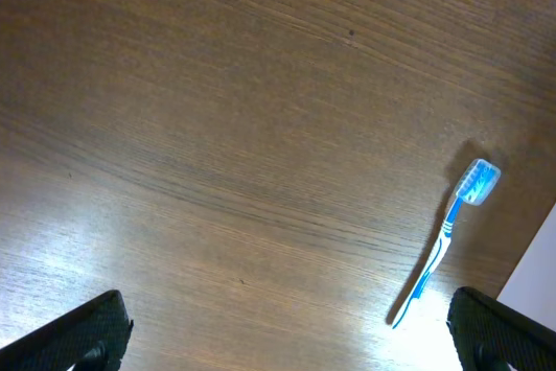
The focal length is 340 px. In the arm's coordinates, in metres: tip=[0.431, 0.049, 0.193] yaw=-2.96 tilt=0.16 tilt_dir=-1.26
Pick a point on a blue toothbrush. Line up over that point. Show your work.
Blue toothbrush: pixel (481, 177)
Where the gripper would land: (297, 157)
Error right in the image ≈ 0.151 m
Error up in the image ≈ -0.012 m
Image right, in the arm's axes = (cos(yaw), sin(yaw)) = (cos(-2.96), sin(-2.96)) = (-0.984, -0.181)
Image up, in the arm's axes = (-sin(yaw), cos(yaw)) = (0.181, -0.984)
Move = error right * image right + error up * image up = 0.151 * (-0.984, -0.181) + (-0.012) * (0.181, -0.984) = (-0.151, -0.016) m
Target = tip + move = (0.431, 0.049) + (-0.151, -0.016) = (0.280, 0.033) m
Distance to move = sqrt((-0.151)^2 + (-0.016)^2) = 0.152 m
Lined up to begin with (within 0.02 m)? 0.152 >= 0.02, so no
